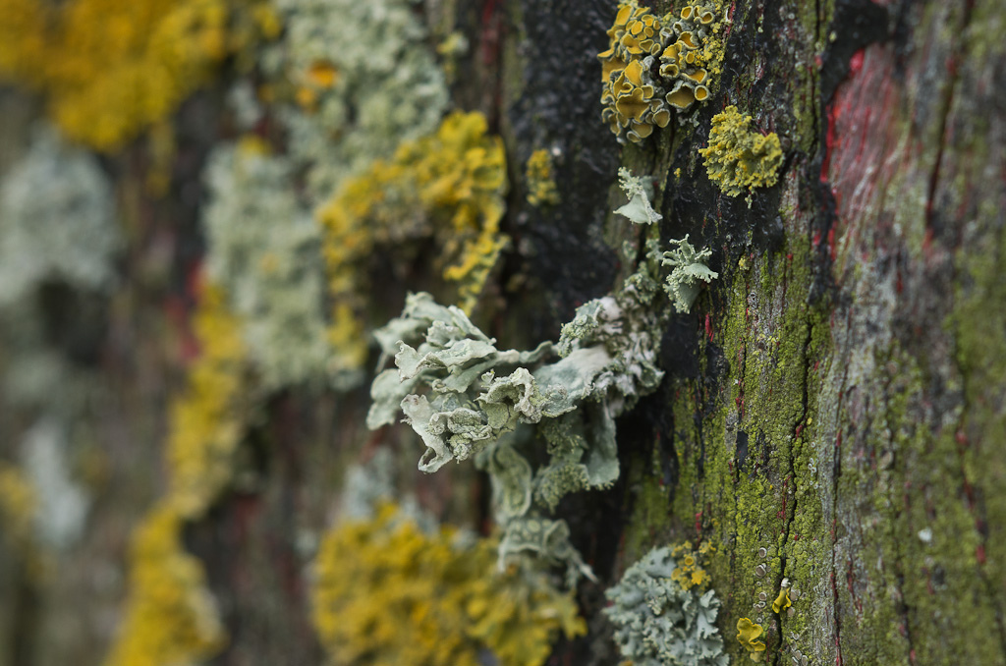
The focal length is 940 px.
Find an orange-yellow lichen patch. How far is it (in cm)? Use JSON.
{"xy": [414, 213], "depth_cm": 14.8}
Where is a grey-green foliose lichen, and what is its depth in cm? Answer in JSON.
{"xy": [514, 399], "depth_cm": 11.3}
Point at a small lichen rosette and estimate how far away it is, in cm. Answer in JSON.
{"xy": [741, 154], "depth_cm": 11.2}
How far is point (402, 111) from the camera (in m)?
0.151
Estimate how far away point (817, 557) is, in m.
0.112
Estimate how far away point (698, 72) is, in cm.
11.4
